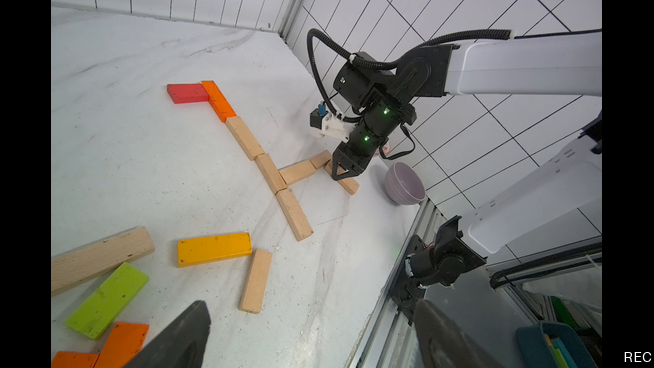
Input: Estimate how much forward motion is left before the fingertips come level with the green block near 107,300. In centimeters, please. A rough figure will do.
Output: Still 8cm.
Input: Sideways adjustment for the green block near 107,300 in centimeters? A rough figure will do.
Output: Looks like 19cm left.
